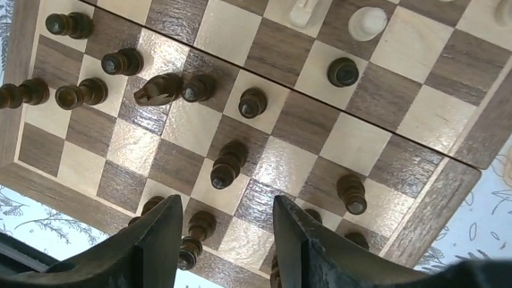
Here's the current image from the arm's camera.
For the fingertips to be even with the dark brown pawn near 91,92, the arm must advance 80 mm.
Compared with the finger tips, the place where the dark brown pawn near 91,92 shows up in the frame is higher.
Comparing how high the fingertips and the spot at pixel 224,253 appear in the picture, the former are higher.
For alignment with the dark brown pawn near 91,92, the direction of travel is left.
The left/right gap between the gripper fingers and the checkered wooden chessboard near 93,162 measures 89 mm left.
